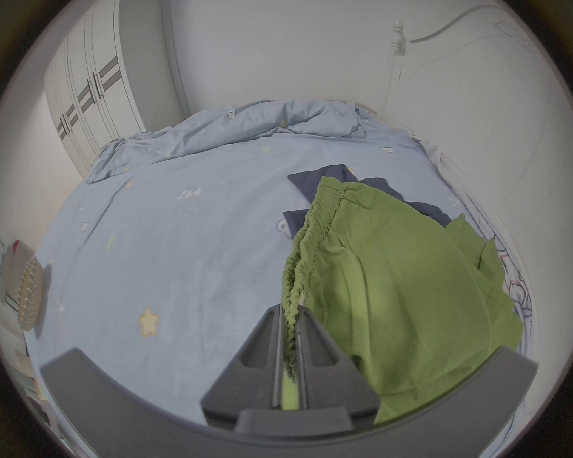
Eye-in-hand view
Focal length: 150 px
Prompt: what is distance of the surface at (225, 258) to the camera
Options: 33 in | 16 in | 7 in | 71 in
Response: 7 in

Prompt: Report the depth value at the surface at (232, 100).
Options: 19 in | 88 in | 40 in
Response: 40 in

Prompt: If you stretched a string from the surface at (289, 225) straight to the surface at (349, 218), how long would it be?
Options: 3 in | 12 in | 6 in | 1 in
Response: 3 in

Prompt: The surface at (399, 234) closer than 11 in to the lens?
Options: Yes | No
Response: Yes

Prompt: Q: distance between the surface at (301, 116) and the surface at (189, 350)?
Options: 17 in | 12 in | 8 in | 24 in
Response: 24 in

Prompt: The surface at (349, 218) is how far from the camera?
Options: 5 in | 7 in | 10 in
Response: 7 in

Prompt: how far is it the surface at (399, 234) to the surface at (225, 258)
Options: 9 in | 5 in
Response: 9 in

